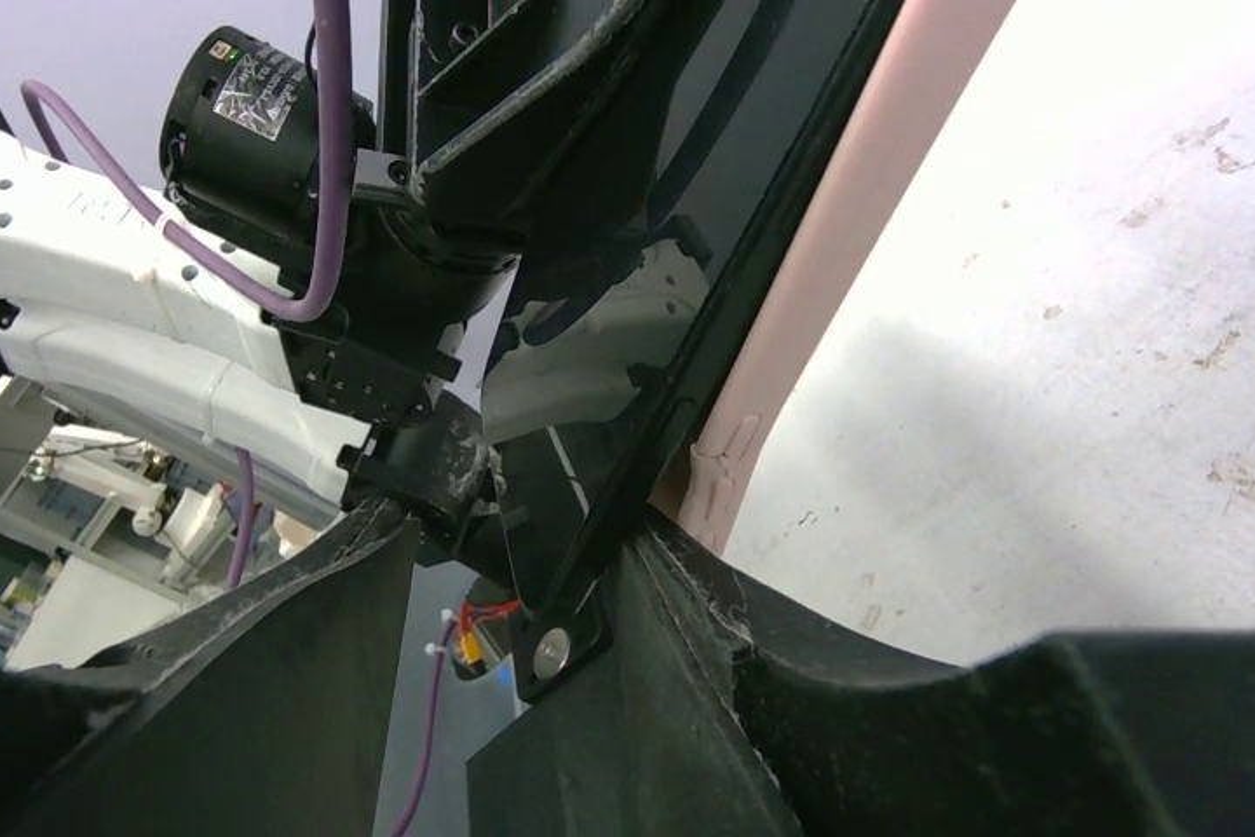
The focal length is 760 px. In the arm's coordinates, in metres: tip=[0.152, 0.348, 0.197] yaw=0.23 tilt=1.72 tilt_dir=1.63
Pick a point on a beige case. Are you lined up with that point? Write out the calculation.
Beige case: pixel (907, 95)
Where the gripper would land if lowered vertically: (514, 513)
Error right in the image ~ 0.091 m
Error up in the image ~ -0.029 m (as if seen from straight overhead; perspective puts the point's pixel above the landing spot)
Image right, in the arm's axes = (cos(yaw), sin(yaw)) = (cos(0.23), sin(0.23)) = (0.974, 0.228)
Image up, in the arm's axes = (-sin(yaw), cos(yaw)) = (-0.228, 0.974)
Move = error right * image right + error up * image up = 0.091 * (0.974, 0.228) + (-0.029) * (-0.228, 0.974) = (0.095, -0.007) m
Goal = tip + move = (0.152, 0.348) + (0.095, -0.007) = (0.247, 0.341) m
Distance to move = sqrt(0.095**2 + (-0.007)**2) = 0.095 m
Lined up (within 0.02 m)? 0.095 >= 0.02, so no
